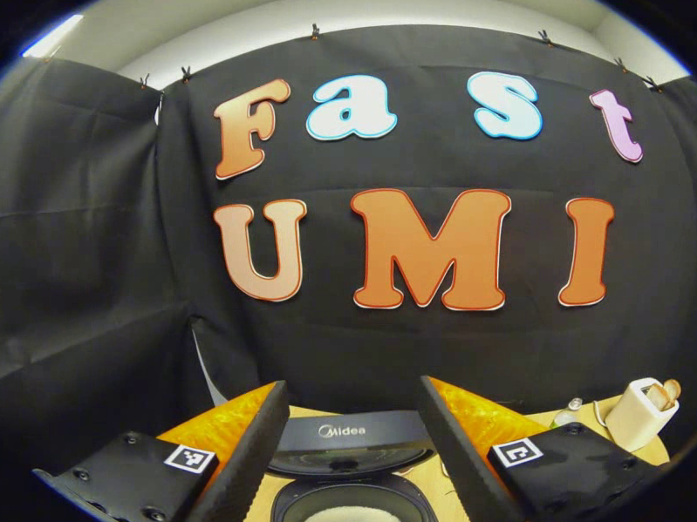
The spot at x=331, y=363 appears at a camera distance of 74 cm.
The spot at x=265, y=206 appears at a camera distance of 72 cm.
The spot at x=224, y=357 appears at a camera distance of 95 cm.
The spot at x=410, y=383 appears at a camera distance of 68 cm.
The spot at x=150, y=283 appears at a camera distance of 75 cm.
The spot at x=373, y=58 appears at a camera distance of 57 cm.
